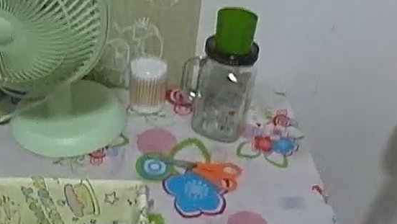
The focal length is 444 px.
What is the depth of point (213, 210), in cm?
54.5
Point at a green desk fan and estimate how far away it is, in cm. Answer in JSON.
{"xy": [27, 33], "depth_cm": 42.6}
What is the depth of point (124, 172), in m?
0.584
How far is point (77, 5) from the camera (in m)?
0.419
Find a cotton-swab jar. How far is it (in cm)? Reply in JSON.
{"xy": [147, 87], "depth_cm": 65.2}
